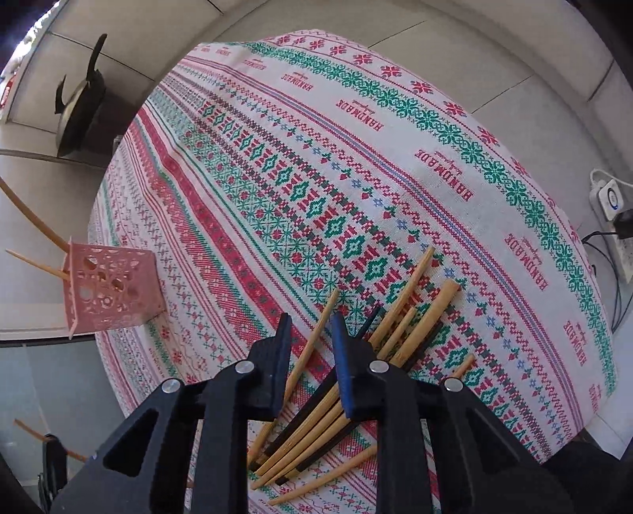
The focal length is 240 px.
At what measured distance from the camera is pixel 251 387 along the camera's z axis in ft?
0.24

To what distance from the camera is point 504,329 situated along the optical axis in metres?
0.10

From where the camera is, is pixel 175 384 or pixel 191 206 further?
pixel 191 206

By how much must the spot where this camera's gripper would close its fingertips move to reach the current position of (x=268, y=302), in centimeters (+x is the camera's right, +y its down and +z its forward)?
(-3.0, -0.9, 3.1)

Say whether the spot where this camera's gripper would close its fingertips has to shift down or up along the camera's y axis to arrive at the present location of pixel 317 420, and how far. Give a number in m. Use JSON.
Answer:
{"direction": "down", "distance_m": 0.071}

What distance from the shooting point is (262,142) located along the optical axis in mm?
169

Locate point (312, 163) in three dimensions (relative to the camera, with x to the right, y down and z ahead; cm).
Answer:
(0.0, -6.5, 15.2)

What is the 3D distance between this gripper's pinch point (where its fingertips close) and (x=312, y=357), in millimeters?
30

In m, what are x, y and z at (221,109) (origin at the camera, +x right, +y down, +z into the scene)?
(-0.087, -0.146, 0.190)

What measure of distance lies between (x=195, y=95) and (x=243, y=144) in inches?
4.98

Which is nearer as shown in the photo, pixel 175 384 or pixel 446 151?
pixel 175 384

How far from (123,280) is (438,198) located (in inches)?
10.04

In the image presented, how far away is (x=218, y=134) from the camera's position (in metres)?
0.19

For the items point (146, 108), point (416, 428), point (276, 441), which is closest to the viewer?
point (416, 428)

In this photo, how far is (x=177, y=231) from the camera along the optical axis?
8.00 inches

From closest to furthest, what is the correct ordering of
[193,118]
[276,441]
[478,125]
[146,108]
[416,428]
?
[416,428] < [478,125] < [276,441] < [193,118] < [146,108]

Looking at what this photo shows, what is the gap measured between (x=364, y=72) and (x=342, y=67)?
20 millimetres

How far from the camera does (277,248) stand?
0.523 feet

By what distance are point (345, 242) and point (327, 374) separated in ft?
0.27

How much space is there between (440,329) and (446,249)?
44 mm

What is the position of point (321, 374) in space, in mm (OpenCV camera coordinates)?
(6, 72, 143)

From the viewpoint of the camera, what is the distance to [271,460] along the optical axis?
0.15 metres

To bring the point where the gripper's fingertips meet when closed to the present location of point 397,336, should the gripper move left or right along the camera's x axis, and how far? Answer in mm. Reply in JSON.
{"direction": "right", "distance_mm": 45}

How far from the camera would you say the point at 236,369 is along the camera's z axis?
0.251ft

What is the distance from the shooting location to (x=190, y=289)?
0.634 feet

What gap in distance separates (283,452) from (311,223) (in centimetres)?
17.5

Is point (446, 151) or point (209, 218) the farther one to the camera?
point (209, 218)
